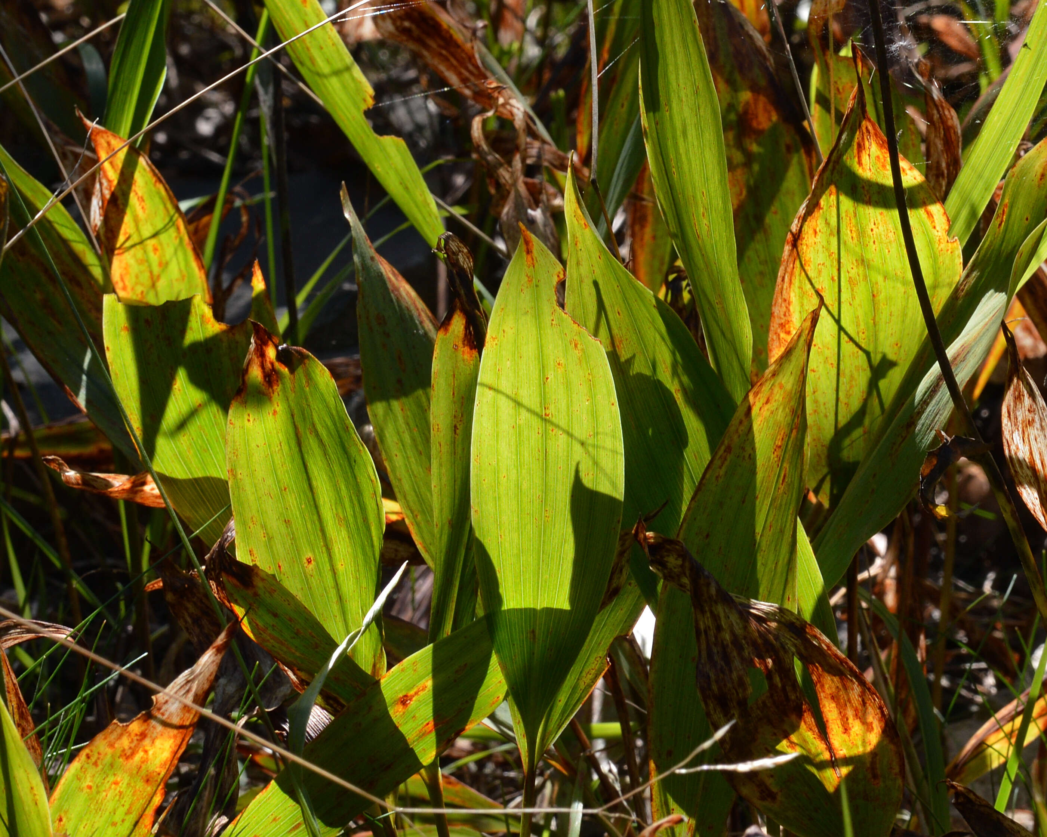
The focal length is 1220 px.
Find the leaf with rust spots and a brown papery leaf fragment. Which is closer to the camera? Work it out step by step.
Leaf with rust spots: pixel (541, 485), depth ≈ 35.9 cm
Brown papery leaf fragment: pixel (110, 483), depth ≈ 45.5 cm
Depths: 35.9 < 45.5
Closer: leaf with rust spots
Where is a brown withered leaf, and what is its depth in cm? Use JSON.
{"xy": [941, 140], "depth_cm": 46.2}
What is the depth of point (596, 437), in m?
0.357
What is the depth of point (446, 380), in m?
0.387
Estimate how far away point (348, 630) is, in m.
0.395
